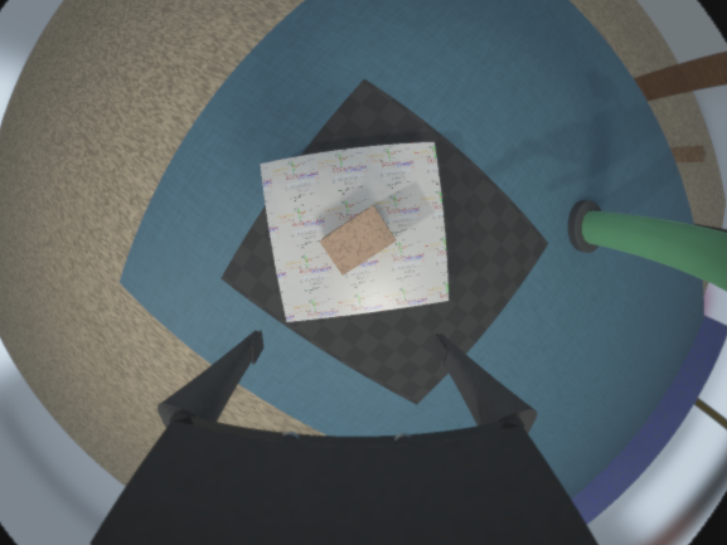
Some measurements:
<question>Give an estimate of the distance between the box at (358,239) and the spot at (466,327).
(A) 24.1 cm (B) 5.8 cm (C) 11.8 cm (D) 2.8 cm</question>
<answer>A</answer>
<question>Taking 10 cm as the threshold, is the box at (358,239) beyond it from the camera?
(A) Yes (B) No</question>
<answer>A</answer>
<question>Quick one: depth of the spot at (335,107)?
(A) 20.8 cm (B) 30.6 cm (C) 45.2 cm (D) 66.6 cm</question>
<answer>B</answer>
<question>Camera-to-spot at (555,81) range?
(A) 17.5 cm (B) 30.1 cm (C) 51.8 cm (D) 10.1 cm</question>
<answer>B</answer>
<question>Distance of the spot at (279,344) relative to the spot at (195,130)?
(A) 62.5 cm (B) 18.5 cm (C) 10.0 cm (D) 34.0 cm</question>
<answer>D</answer>
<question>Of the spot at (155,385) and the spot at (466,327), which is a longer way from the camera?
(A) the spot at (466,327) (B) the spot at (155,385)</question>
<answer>B</answer>
